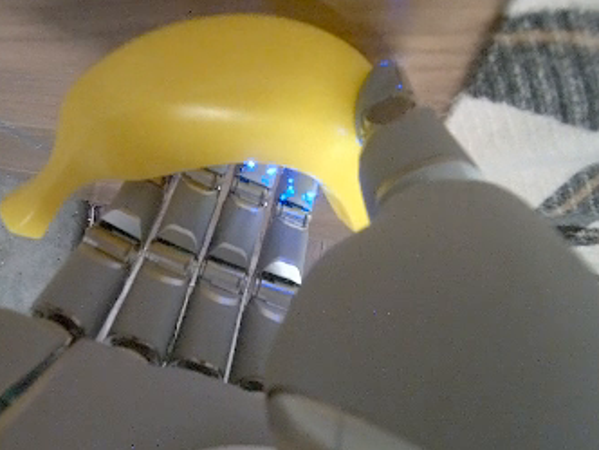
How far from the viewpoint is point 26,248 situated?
580mm

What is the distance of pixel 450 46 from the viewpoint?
131 mm

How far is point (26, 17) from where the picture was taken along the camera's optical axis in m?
0.149

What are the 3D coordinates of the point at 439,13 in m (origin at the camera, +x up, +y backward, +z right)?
(0.050, -0.120, 0.035)

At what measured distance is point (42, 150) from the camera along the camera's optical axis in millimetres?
352

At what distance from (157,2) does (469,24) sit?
92 millimetres

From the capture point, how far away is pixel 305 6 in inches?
4.80

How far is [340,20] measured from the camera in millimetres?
127

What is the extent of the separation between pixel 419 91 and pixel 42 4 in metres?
0.138

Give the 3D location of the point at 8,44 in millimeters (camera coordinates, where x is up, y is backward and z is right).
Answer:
(76, -170, -132)

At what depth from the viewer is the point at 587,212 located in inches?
8.47

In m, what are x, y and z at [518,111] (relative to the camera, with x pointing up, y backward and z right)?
(0.032, -0.148, 0.068)

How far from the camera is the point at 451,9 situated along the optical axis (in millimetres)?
118

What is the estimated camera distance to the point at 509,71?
0.133 meters
